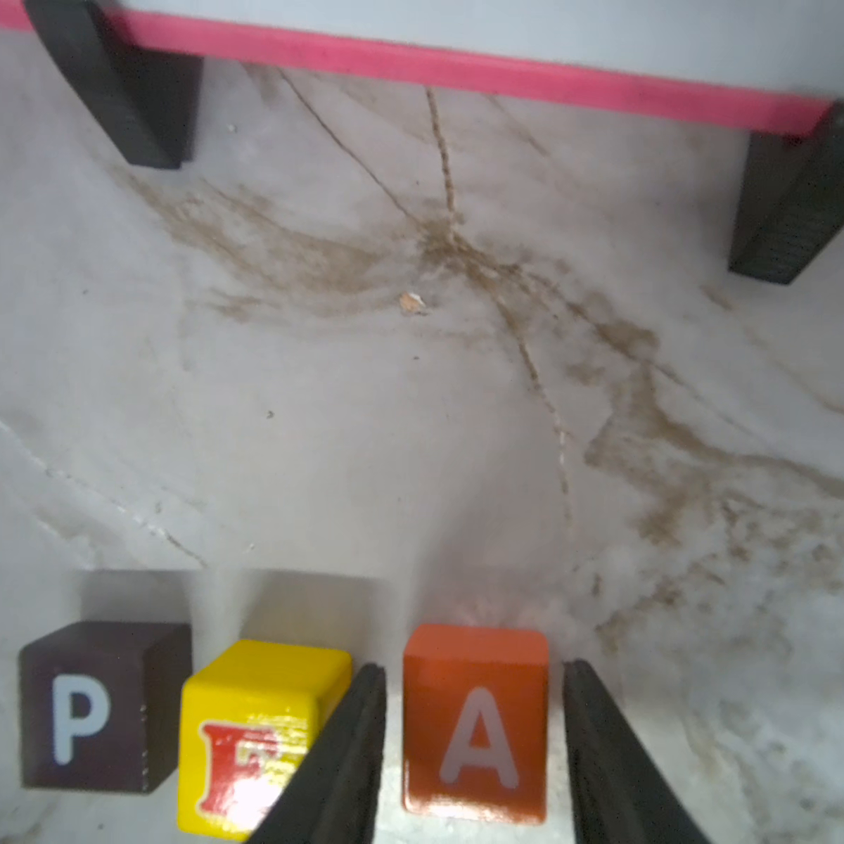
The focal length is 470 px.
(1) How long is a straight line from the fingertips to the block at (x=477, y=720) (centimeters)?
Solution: 0.7 centimeters.
